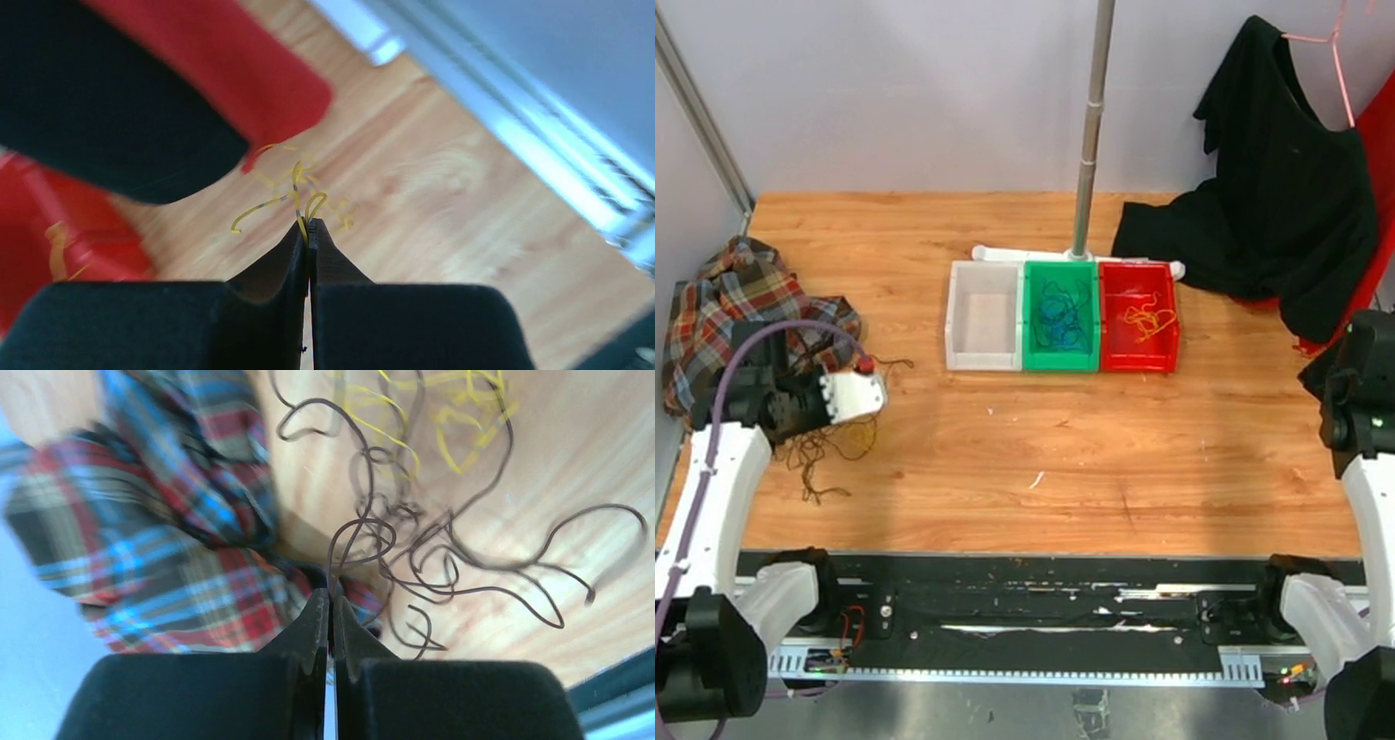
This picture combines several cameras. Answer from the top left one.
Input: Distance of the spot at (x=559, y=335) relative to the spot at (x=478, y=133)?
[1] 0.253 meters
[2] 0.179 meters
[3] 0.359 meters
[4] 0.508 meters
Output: 2
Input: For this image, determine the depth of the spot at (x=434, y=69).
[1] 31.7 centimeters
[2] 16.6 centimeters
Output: 1
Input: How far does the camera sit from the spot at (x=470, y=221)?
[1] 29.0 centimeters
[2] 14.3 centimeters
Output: 1
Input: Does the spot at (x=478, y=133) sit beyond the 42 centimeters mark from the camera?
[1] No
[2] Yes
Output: 1
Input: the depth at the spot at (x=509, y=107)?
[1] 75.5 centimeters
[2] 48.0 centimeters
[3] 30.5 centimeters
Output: 3
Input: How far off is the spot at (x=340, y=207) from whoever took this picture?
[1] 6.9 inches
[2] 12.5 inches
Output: 2
